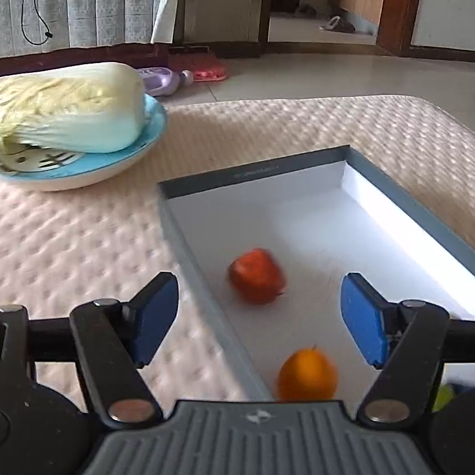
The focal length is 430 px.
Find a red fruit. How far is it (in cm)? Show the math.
Position in the image: (256, 276)
Edges: (240, 256), (274, 301)
Size in the image = sqrt((274 - 240)**2 + (301 - 256)**2) = 56 px
Real size ~ 3.5 cm
Distance from the camera = focal length * real size / size in the image = 430 * 3.5 / 56 = 26.9 cm
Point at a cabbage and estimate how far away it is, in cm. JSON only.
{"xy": [59, 107], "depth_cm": 35.1}
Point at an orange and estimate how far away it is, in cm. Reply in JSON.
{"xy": [306, 375], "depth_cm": 19.5}
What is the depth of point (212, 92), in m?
1.78
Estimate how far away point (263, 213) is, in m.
0.35
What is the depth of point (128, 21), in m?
1.54
